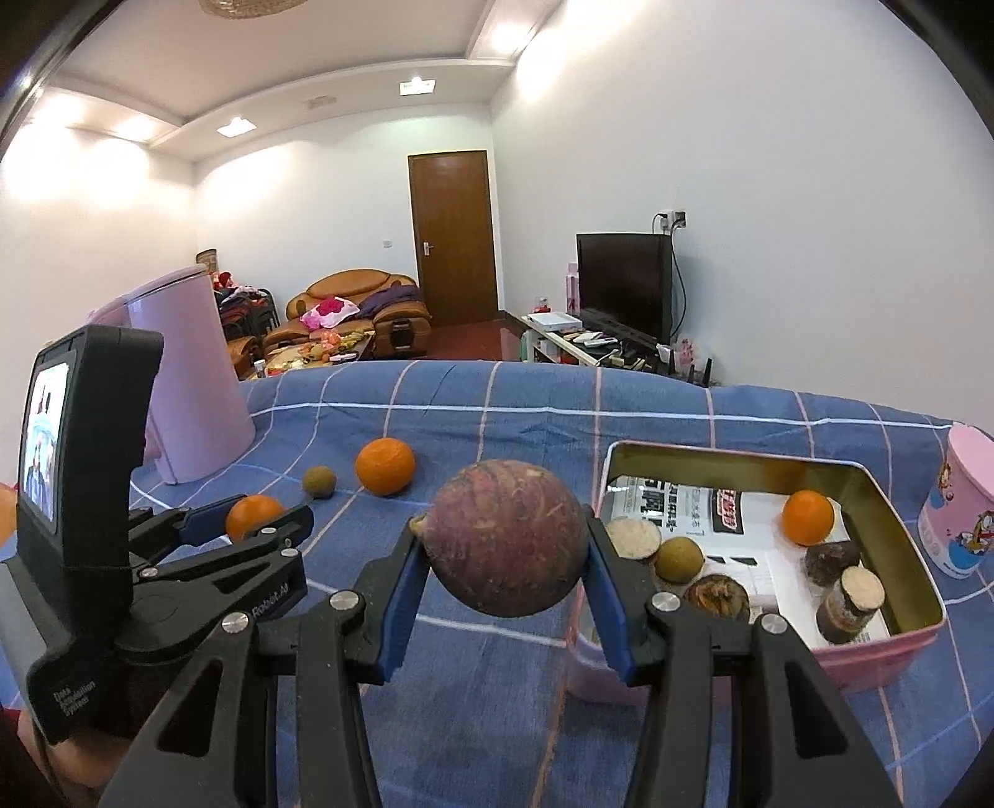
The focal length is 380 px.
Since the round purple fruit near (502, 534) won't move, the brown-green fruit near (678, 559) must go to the left in the image to meet it.
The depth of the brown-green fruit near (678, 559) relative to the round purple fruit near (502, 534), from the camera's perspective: farther.
